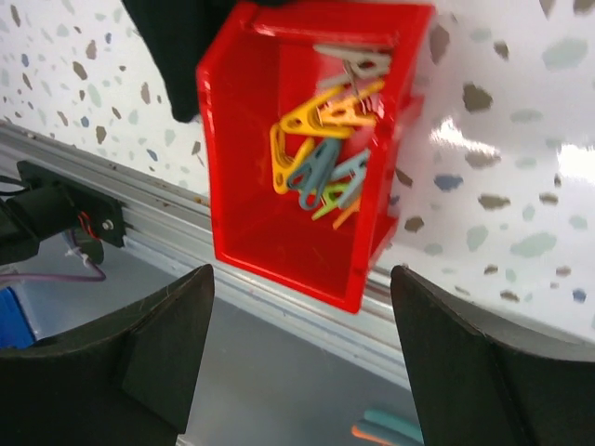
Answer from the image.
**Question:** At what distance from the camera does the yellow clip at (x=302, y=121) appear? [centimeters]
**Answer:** 26.5 centimeters

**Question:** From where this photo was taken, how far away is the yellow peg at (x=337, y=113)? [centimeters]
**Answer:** 25.7 centimeters

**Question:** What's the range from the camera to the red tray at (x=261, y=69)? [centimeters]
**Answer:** 25.2 centimeters

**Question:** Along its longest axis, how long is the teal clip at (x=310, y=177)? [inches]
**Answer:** 2.0 inches

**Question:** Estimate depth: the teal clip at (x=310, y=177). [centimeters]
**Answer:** 26.9 centimeters

